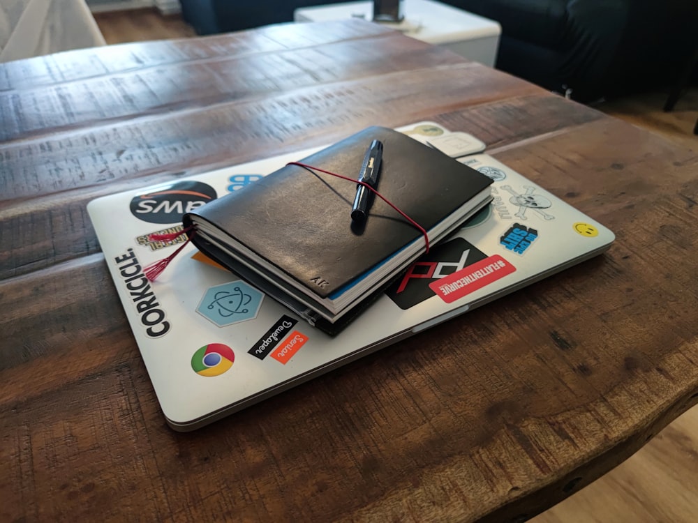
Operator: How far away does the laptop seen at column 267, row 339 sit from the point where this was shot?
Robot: 41.8 centimetres
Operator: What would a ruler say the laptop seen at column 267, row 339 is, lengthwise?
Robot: 32.0 centimetres
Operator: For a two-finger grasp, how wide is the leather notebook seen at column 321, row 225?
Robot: 10.9 centimetres
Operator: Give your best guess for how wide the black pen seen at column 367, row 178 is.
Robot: 1.3 centimetres
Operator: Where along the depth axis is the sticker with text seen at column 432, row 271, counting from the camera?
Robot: 46.0 centimetres
